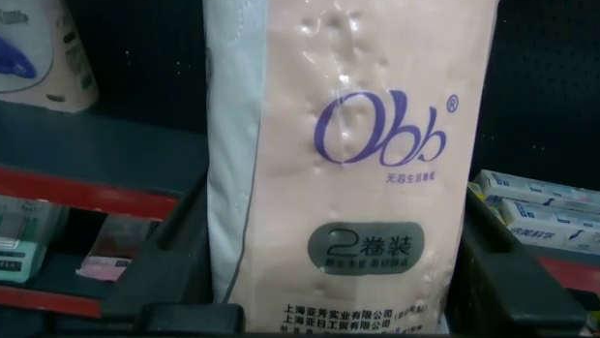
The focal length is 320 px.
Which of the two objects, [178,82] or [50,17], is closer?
[50,17]

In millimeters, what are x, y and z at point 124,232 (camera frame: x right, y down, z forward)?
(-435, 159, 780)

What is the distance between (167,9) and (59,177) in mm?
309

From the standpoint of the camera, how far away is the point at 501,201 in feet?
1.498

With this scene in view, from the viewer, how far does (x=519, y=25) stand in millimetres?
545

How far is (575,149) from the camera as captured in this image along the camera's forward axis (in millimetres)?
673

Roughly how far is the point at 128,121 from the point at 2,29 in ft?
0.623

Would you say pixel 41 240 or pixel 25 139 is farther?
pixel 41 240

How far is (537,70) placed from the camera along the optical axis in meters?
0.588

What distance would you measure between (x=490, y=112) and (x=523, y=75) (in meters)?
0.086

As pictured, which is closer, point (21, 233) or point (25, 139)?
point (25, 139)

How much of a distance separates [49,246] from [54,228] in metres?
0.051

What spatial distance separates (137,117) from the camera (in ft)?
1.767

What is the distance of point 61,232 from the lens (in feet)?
2.536

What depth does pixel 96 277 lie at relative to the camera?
28.38 inches

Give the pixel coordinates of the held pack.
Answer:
(355,139)

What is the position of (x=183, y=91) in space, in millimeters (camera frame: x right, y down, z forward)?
(-219, -145, 591)

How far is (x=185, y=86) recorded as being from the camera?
1.939 feet
